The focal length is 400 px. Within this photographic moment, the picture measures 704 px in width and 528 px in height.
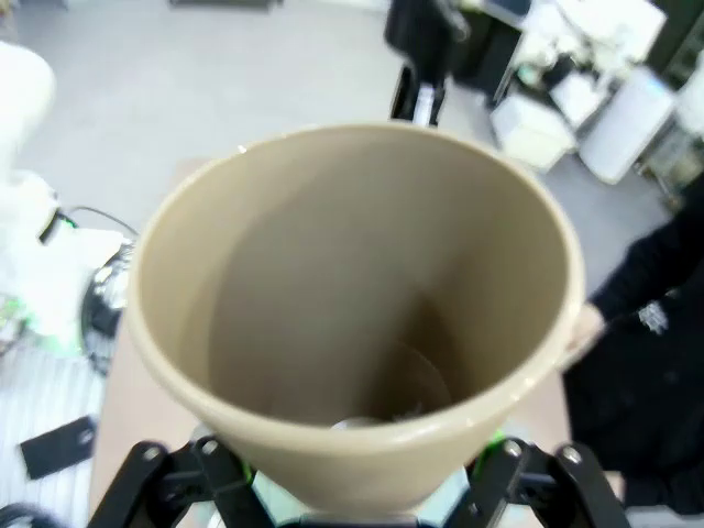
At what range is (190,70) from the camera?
2114 mm

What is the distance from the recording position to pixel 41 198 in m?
0.39

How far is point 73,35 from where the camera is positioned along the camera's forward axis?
2.17 m

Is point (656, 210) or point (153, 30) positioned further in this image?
point (656, 210)

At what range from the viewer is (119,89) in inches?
75.39

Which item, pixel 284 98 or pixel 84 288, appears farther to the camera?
pixel 284 98

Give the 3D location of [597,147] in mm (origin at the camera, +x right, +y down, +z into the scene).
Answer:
(1716, -900, 2392)

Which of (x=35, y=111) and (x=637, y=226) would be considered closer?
(x=35, y=111)

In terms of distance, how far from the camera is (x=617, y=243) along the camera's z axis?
2176 millimetres

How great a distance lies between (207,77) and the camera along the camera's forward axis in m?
2.11

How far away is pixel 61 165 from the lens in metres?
1.56

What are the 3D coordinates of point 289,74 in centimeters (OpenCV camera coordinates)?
(-42.4, -125.4, 226.8)

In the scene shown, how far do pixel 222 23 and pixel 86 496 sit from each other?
3.13m

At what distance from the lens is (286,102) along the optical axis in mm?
2107

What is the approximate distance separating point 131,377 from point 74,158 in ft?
5.98

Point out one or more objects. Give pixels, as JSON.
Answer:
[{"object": "cup", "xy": [364, 308]}]

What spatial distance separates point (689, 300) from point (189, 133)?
6.831 ft

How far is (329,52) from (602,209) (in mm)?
2177
